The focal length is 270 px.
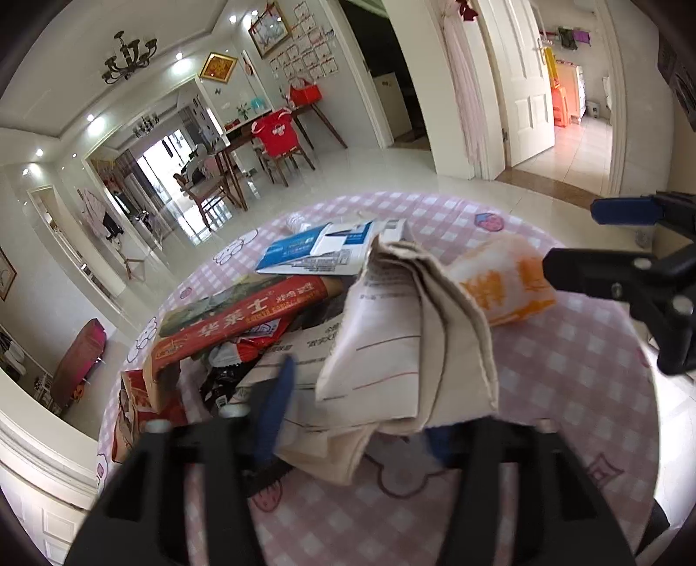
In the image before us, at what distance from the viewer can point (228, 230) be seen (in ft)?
8.38

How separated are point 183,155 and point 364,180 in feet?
13.40

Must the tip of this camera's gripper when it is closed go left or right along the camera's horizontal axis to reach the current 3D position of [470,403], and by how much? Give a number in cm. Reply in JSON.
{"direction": "right", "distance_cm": 3.5}

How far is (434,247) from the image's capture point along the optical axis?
0.22 m

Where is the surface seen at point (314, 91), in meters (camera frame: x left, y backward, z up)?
(0.435, -2.583, 2.441)

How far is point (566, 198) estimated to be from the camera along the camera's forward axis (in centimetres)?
124.0

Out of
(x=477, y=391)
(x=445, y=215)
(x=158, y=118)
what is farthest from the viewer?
(x=158, y=118)

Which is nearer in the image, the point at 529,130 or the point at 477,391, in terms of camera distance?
the point at 477,391

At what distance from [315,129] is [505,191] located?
2824mm

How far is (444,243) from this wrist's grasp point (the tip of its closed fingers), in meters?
0.14

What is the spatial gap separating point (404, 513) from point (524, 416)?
0.08 metres

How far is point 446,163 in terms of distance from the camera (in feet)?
5.64

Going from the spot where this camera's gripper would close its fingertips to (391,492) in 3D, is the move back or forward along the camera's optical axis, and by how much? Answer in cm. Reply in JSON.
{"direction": "back", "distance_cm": 2.4}

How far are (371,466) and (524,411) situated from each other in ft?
0.28

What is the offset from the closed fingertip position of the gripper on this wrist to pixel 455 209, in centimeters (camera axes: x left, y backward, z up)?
(-10.6, -11.4, 11.6)

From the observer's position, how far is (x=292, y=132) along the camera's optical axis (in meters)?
2.48

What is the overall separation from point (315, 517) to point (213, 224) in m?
3.40

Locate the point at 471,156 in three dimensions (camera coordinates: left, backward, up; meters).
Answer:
(-0.840, -1.551, 0.931)

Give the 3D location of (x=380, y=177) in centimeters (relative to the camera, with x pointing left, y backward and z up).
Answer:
(-26.5, -214.2, 97.6)

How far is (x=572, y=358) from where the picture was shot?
0.364 ft

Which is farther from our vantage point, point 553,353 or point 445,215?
point 445,215

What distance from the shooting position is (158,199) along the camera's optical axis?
157.89 inches

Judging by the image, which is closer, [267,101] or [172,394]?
[172,394]

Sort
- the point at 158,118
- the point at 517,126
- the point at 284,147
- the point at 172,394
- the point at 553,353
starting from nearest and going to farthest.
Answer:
the point at 553,353 → the point at 172,394 → the point at 517,126 → the point at 284,147 → the point at 158,118

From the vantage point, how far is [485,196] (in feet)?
4.93

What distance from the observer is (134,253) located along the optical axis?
329.9 cm

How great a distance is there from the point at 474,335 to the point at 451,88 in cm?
179.9
